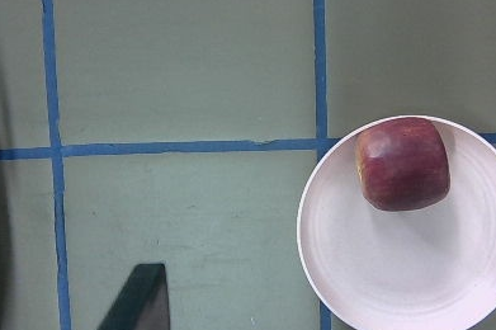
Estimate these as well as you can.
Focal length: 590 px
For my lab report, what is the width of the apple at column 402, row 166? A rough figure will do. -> Approx. 7 cm
